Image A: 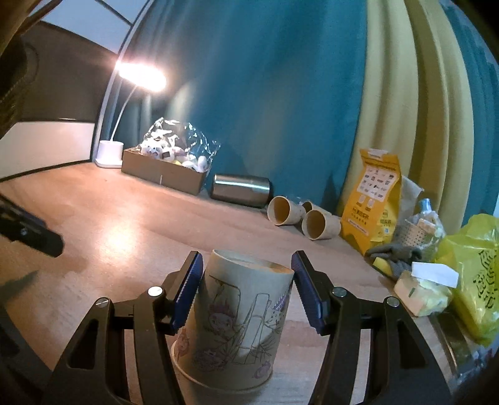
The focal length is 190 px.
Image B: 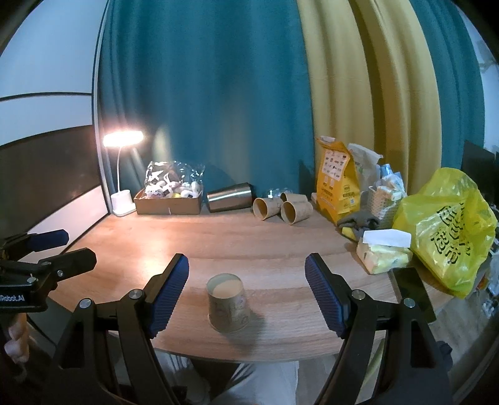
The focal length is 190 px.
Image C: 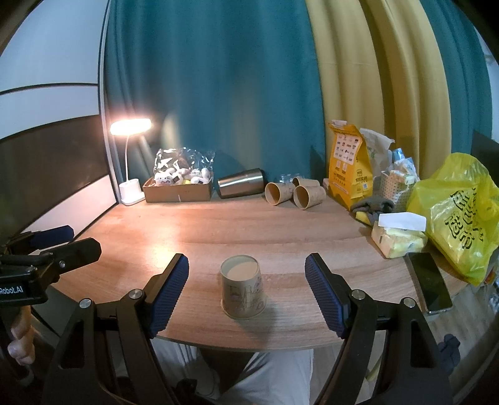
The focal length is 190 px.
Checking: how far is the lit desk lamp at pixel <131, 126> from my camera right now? About 0.545m.
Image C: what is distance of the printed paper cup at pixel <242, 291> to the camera About 0.235m.
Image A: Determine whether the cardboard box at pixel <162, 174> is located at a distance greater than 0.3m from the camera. Yep.
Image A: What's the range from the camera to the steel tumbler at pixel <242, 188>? About 0.512m.
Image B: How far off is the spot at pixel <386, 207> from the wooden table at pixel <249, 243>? About 0.399m.
